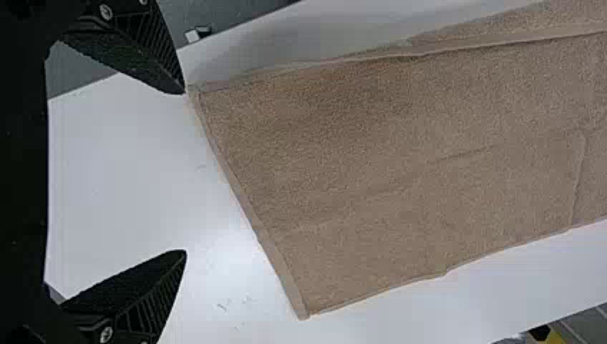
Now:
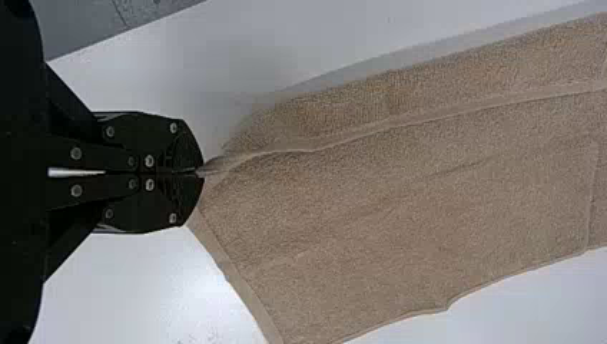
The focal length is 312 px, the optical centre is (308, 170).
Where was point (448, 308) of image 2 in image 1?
[446, 274]
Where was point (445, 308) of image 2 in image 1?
[443, 274]
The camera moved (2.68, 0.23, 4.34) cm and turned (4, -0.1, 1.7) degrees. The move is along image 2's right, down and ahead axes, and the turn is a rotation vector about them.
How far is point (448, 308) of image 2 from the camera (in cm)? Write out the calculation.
Match in image 1: (446, 274)
Lens distortion: small
With the camera's turn undone = (446, 274) rotated by (-4, 0.1, -1.7) degrees = (454, 295)
Shift in y = 295 - 308 = -13 px
Pixels from centre = 295 - 170 = 125 px
Depth = (focal length × move down - pixels from centre × move ahead) / shift = (312 × 0.23 - 125 × 4.34) / (-13) = (71.76 - 542.5) / (-13) = -470.74 / (-13) = 36.2 cm
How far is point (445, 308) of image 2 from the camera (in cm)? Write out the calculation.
Match in image 1: (443, 274)
Lens distortion: small
With the camera's turn undone = (443, 274) rotated by (-4, 0.1, -1.7) degrees = (451, 295)
Shift in y = 295 - 308 = -13 px
Pixels from centre = 295 - 170 = 125 px
Depth = (focal length × move down - pixels from centre × move ahead) / shift = (312 × 0.23 - 125 × 4.34) / (-13) = (71.76 - 542.5) / (-13) = -470.74 / (-13) = 36.2 cm
